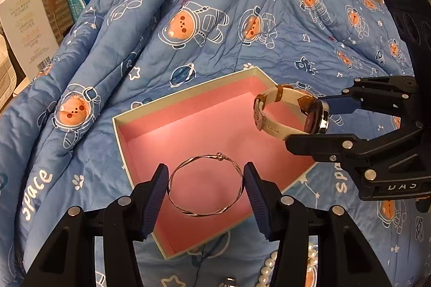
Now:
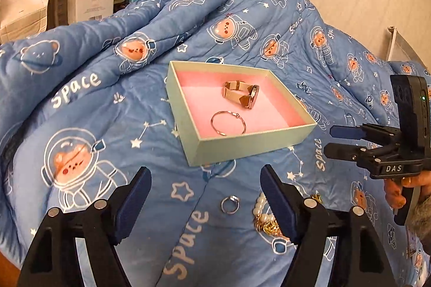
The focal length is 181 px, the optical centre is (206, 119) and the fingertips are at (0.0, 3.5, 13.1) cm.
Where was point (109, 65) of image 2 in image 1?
[52, 149]
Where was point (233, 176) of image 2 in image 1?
[228, 252]
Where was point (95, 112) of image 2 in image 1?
[61, 213]
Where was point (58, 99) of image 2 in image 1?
[26, 211]
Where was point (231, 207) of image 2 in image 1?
out of view
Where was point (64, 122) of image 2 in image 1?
[40, 237]
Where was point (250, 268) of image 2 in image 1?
out of view
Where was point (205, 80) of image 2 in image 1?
[168, 116]
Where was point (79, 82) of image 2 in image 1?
[33, 186]
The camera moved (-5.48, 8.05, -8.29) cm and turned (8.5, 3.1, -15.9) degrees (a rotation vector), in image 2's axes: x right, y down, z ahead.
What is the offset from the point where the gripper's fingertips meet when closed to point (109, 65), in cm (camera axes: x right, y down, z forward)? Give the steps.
Same point in image 1: (52, 149)
Lens distortion: too large to triangulate
Depth ~ 22.0 cm
Right of the camera ~ -13.8 cm
Down from the camera ~ -7.7 cm
Offset = (right, down, depth) - fingertips = (-13.8, -7.7, 22.0) - (0.0, 3.5, 13.1) = (-13.8, -11.2, 8.9) cm
If I closed now, would that point be between the fingertips? no
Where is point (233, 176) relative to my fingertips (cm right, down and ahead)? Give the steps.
Same point in image 1: (228, 252)
Lens distortion: too large to triangulate
Depth ~ 20.0 cm
Right of the camera ~ 3.0 cm
Down from the camera ~ 6.5 cm
Offset = (right, down, depth) - fingertips = (3.0, 6.5, 20.0) - (0.0, 3.5, 13.1) = (3.0, 3.0, 6.9) cm
If I closed now, would that point be between the fingertips? no
